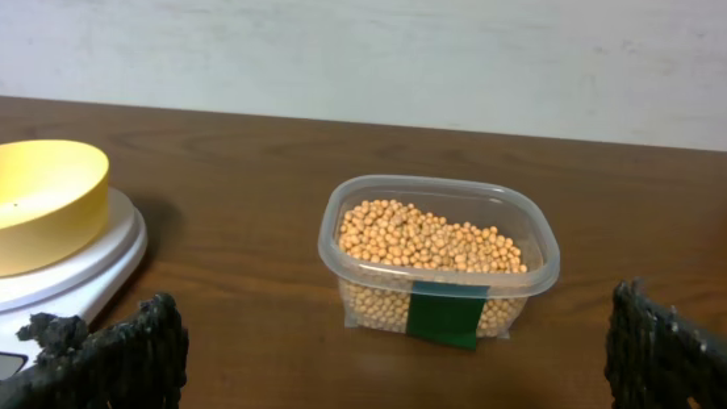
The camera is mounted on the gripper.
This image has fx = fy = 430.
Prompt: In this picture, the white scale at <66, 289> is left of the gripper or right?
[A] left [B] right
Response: A

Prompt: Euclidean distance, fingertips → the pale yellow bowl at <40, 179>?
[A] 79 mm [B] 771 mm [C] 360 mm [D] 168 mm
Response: C

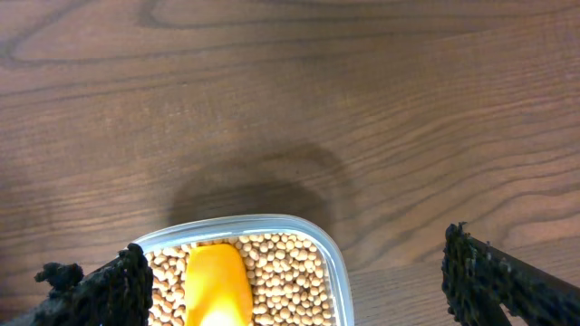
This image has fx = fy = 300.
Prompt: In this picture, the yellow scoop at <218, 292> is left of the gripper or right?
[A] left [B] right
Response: A

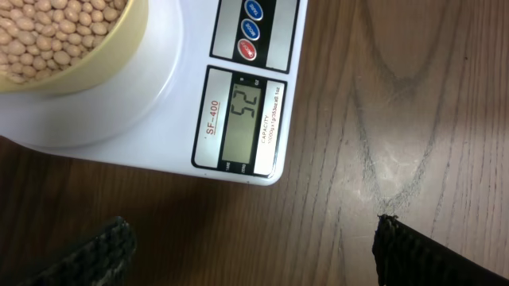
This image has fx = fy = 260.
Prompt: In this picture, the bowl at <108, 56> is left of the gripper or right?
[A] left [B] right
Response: A

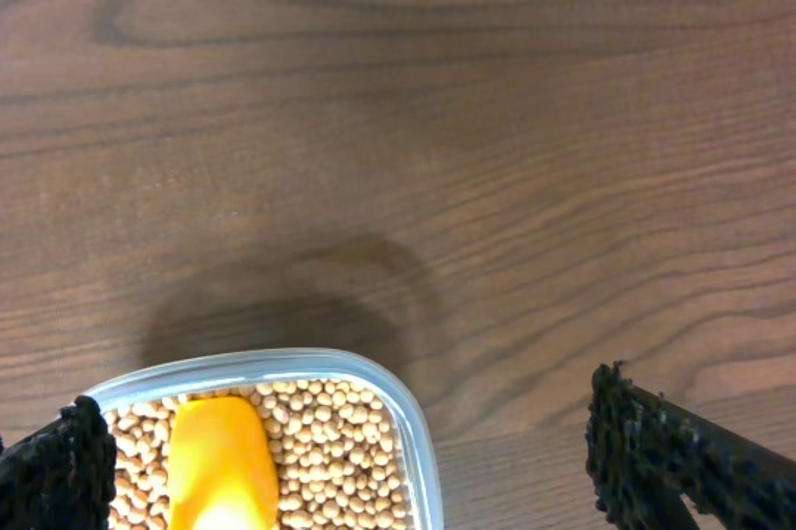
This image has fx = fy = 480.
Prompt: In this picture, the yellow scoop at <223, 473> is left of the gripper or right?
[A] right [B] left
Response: B

